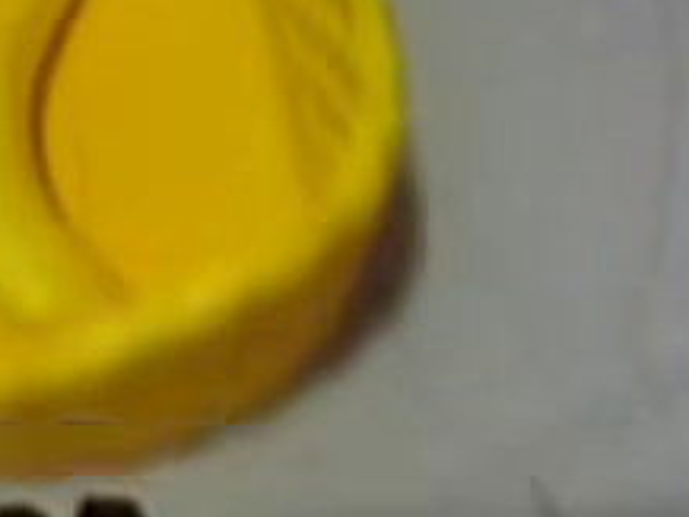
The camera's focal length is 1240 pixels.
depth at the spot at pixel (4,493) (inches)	12.6
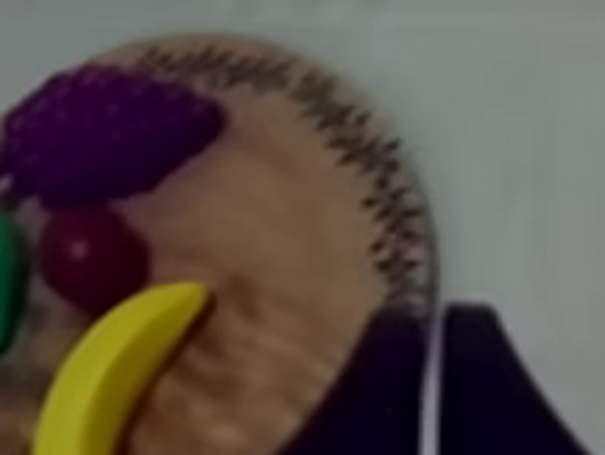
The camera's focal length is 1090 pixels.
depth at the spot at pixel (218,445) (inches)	17.6
